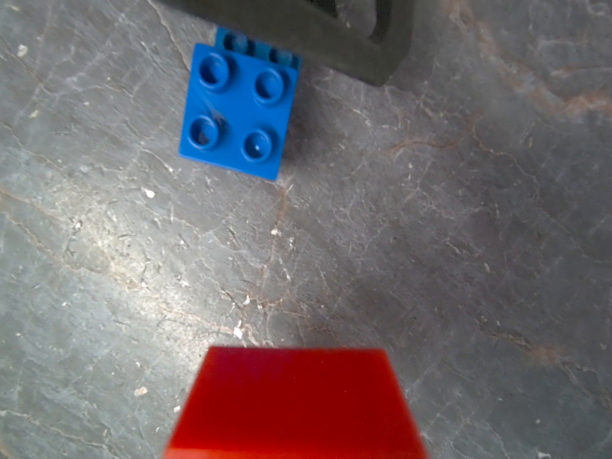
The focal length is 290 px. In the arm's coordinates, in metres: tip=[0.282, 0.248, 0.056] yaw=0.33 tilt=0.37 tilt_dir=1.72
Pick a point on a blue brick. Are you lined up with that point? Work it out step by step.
Blue brick: pixel (241, 88)
Spot straight below the gripper: (286, 352)
Offset right in the picture ≈ -0.016 m
Offset up in the picture ≈ 0.096 m
Picture right, in the arm's axes = (cos(yaw), sin(yaw)) = (cos(0.33), sin(0.33)) = (0.946, 0.324)
Picture up, in the arm's axes = (-sin(yaw), cos(yaw)) = (-0.324, 0.946)
Move = offset right × picture right + offset up × picture up = -0.016 × (0.946, 0.324) + 0.096 × (-0.324, 0.946) = (-0.046, 0.086) m
New position = tip + move = (0.282, 0.248) + (-0.046, 0.086) = (0.236, 0.334) m
Length of the move = √((-0.046)² + 0.086²) = 0.098 m
Lined up (within 0.02 m)? 0.098 ≥ 0.02, so no
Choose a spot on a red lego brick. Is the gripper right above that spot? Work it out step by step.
Red lego brick: pixel (250, 428)
Spot straight below the gripper: (286, 352)
Offset right in the picture ≈ -0.012 m
Offset up in the picture ≈ 0.019 m, after correcting for the viewing angle (in raw pixels, the point is below the landing spot)
Picture right, in the arm's axes = (cos(yaw), sin(yaw)) = (cos(0.33), sin(0.33)) = (0.946, 0.324)
Picture up, in the arm's axes = (-sin(yaw), cos(yaw)) = (-0.324, 0.946)
Move = offset right × picture right + offset up × picture up = -0.012 × (0.946, 0.324) + 0.019 × (-0.324, 0.946) = (-0.018, 0.014) m
New position = tip + move = (0.282, 0.248) + (-0.018, 0.014) = (0.264, 0.262) m
Length of the move = √((-0.018)² + 0.014²) = 0.023 m
Lined up (within 0.02 m)? 0.023 ≥ 0.02, so no
